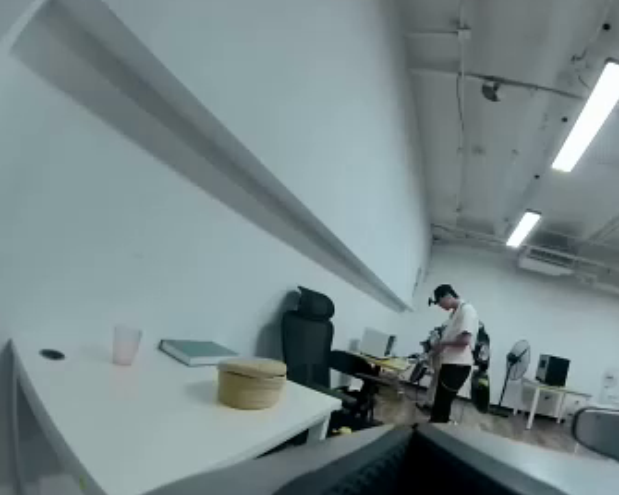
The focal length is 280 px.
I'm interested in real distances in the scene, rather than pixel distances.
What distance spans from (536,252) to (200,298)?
5.568 metres

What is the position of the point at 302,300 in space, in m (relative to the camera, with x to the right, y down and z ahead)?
(-0.049, 0.301, 1.624)

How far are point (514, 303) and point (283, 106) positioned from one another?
5.548m

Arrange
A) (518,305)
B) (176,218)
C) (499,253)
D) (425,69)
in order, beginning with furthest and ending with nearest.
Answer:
(499,253) > (518,305) > (425,69) > (176,218)

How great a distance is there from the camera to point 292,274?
1703mm

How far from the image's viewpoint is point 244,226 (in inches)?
51.58

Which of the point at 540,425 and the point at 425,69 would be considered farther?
the point at 540,425

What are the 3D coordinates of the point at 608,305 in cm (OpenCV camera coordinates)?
(593.5, 105.1, 337.8)

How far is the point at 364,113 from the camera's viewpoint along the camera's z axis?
172.3 centimetres

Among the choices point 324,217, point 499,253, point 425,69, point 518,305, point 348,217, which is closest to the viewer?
point 324,217

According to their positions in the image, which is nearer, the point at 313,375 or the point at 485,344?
the point at 313,375

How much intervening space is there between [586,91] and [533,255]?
372.0 centimetres

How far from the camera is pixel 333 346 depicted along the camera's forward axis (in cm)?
241.6

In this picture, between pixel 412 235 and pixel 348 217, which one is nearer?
pixel 348 217

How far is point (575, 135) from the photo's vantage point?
1.545 m

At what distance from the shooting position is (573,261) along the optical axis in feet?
12.269

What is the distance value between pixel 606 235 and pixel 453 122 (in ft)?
11.606

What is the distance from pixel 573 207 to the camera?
296.5 centimetres

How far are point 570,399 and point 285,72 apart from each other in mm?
6338

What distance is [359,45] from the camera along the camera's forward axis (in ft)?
4.692

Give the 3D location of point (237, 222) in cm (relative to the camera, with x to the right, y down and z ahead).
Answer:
(-31.3, -10.9, 126.5)

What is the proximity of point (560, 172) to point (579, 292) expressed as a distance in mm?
3204

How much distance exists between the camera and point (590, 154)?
2051 mm
